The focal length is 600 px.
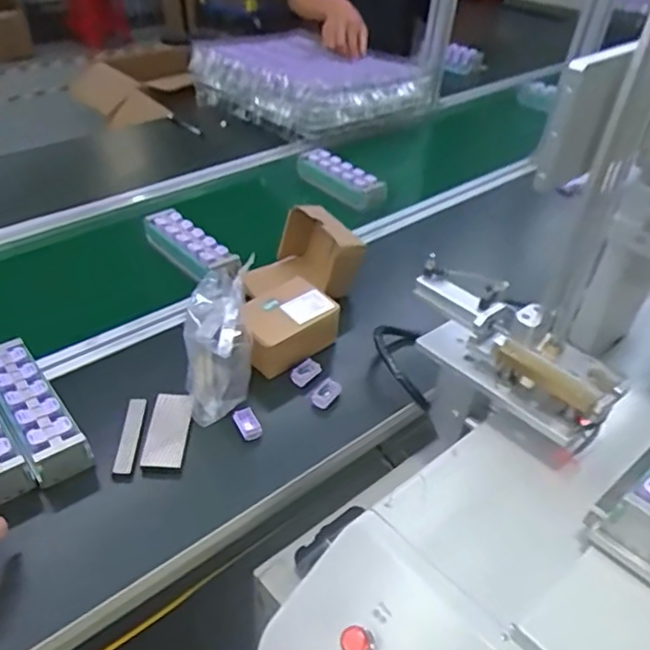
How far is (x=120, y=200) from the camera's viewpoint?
1040mm

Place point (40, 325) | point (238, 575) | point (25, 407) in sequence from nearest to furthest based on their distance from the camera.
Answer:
point (25, 407)
point (40, 325)
point (238, 575)

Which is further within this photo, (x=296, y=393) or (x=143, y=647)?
(x=143, y=647)

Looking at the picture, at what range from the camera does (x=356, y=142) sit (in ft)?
4.760

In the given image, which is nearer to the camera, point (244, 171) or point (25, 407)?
point (25, 407)

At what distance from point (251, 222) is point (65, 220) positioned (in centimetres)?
32.4

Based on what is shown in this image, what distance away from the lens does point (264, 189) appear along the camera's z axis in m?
1.169

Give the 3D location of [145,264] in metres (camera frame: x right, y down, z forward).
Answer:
(-0.310, -0.104, 1.018)

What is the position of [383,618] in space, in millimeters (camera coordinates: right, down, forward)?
(49, 247, 490)

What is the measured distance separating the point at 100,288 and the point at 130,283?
5.1 cm

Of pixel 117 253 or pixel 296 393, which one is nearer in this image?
pixel 296 393

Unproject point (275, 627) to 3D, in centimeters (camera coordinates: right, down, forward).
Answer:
(-4.5, 27.2, 51.6)

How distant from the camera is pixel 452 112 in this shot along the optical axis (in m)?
1.539

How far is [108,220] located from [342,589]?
75.4 centimetres

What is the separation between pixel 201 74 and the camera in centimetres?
145.3

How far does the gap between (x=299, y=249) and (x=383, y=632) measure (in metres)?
0.598

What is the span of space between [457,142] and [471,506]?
47.20 inches

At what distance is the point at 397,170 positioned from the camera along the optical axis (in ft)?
5.138

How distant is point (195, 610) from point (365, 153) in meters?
1.095

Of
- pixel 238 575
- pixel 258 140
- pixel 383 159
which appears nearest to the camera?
pixel 238 575

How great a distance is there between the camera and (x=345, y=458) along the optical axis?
68.2cm

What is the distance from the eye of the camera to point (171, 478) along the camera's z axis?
0.608 m

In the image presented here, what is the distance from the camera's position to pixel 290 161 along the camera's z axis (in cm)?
119.4
